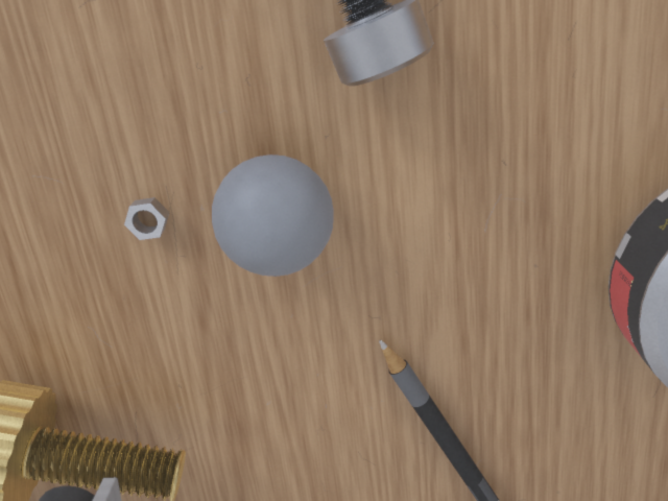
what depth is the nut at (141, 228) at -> 228 mm.
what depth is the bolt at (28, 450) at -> 234 mm.
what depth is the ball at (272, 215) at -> 189 mm.
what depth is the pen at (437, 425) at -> 257 mm.
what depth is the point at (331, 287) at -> 241 mm.
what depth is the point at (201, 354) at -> 253 mm.
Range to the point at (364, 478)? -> 279 mm.
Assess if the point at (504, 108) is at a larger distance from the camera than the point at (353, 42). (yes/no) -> Yes.
